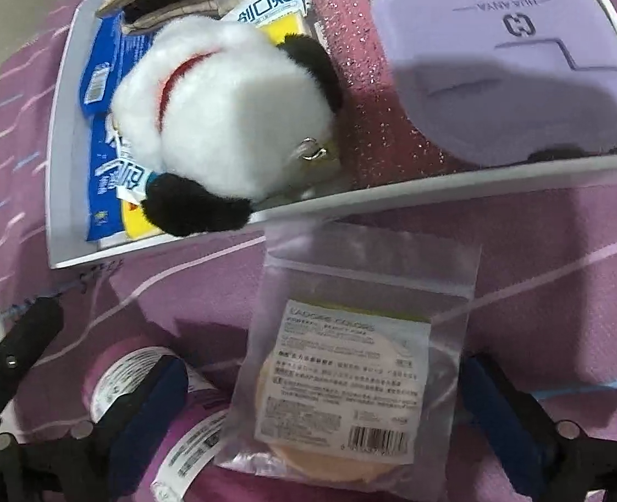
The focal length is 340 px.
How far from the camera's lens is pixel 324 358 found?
0.102 meters

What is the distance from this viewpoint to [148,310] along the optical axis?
0.151 m

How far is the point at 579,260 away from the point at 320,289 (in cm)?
8.7

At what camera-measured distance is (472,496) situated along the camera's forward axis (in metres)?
0.084

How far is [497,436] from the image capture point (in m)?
0.069

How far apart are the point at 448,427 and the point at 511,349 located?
33 mm

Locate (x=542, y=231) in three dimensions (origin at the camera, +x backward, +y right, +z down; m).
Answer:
(-0.085, 0.071, -0.007)

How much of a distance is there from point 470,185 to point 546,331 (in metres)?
0.055

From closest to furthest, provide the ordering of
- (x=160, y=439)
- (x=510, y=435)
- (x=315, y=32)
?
1. (x=510, y=435)
2. (x=160, y=439)
3. (x=315, y=32)

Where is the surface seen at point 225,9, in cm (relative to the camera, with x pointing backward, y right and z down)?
(-12.7, -4.1, -11.5)

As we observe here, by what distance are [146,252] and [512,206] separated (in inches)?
5.50

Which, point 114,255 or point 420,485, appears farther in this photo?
point 114,255

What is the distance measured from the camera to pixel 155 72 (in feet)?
0.279

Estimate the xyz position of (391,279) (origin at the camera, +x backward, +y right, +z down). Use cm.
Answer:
(-10.6, 2.7, 0.9)

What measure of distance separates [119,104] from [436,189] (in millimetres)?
102

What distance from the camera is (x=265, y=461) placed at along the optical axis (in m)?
0.089

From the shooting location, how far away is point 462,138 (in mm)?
65

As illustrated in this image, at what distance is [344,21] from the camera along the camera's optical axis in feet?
0.315

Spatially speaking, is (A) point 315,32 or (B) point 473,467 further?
(A) point 315,32

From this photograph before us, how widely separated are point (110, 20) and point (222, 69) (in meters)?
0.201

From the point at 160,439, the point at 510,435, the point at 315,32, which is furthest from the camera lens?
the point at 315,32

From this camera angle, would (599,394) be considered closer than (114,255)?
Yes

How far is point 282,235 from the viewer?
12.0cm
